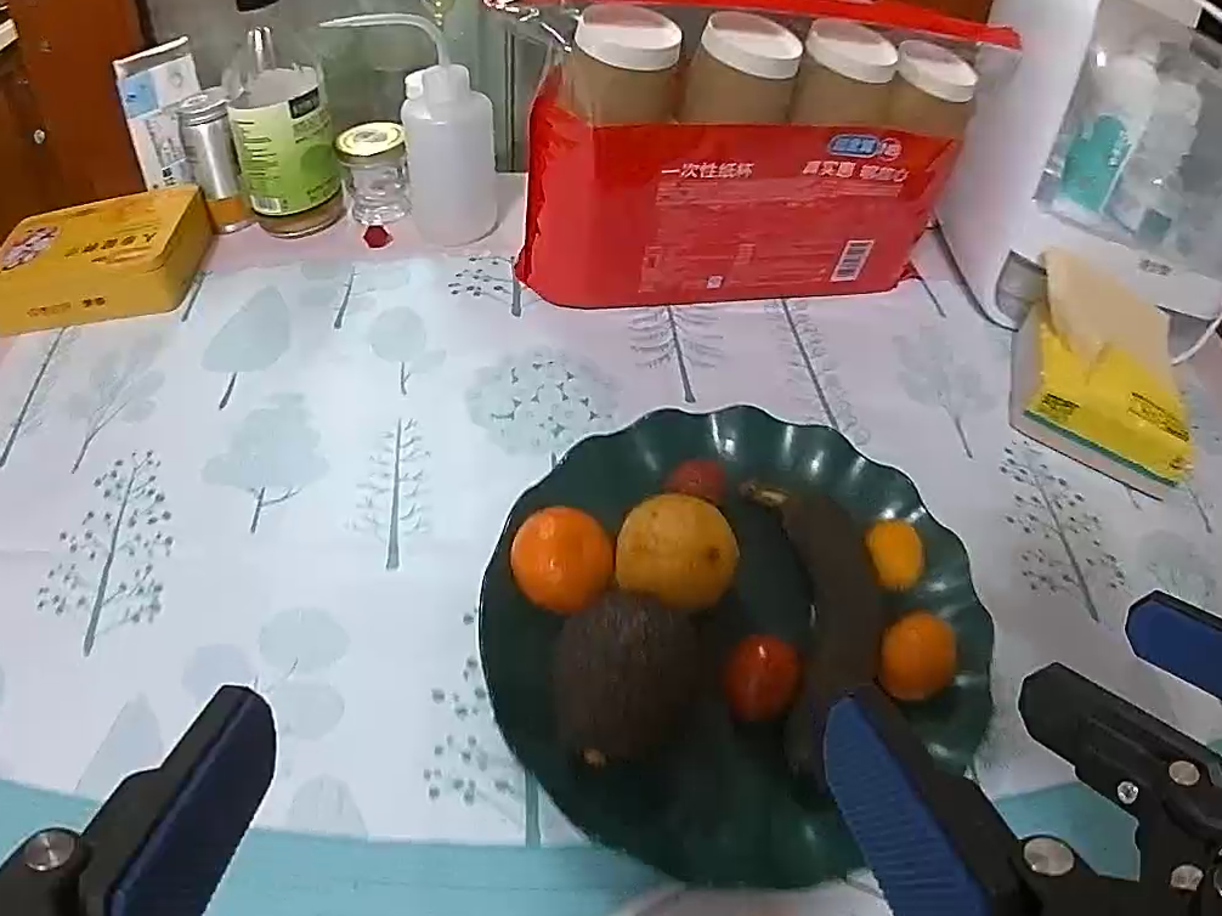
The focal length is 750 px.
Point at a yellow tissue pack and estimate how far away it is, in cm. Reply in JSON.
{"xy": [1095, 393], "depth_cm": 37.3}
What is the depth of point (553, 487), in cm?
35.9
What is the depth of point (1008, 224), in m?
0.413
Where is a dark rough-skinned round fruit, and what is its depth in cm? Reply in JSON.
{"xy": [622, 656], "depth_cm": 27.1}
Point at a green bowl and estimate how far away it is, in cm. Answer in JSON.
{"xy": [717, 809], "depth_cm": 28.4}
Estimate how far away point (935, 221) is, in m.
0.558
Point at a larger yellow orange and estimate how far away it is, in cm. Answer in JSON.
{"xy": [677, 552], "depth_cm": 30.7}
